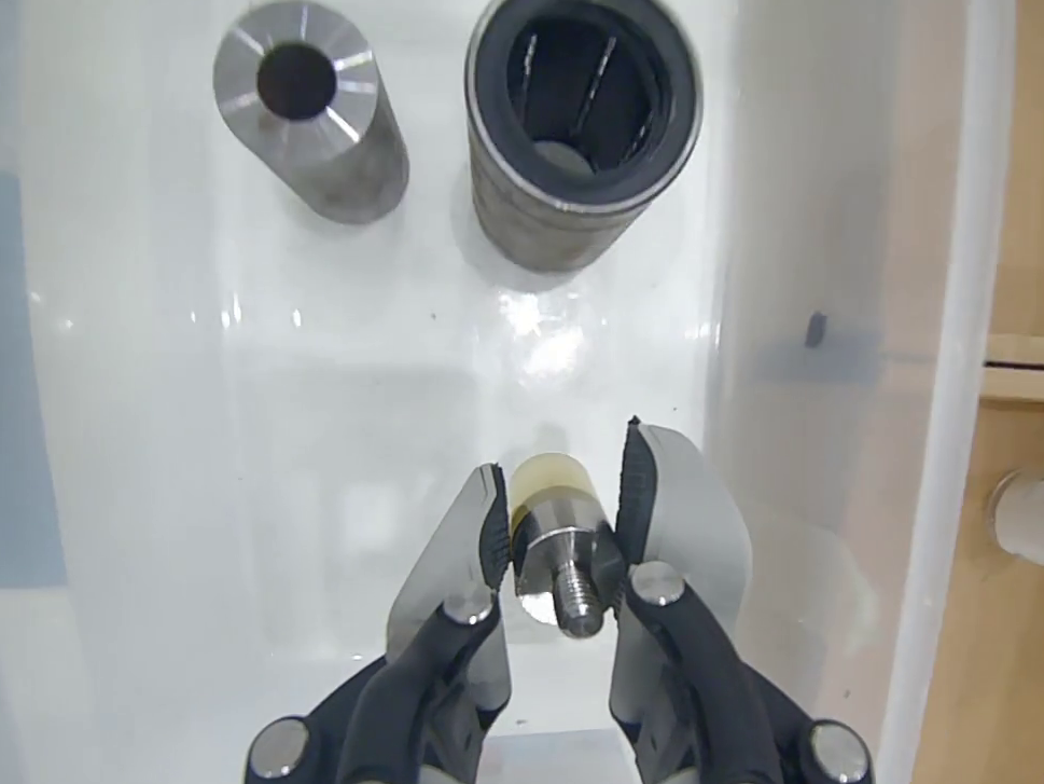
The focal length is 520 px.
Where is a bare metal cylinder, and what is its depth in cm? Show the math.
Location: (301, 95)
Edge pixels: (266, 163), (374, 55)
Size in the image = √((374 - 266)² + (163 - 55)²) = 153 px
Actual size ≈ 3.6 cm
Depth = focal length · actual size / size in the image = 520 · 3.6 / 153 = 12.2 cm
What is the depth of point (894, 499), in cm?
11.4
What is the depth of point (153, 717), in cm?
19.1
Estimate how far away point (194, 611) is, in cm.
18.5
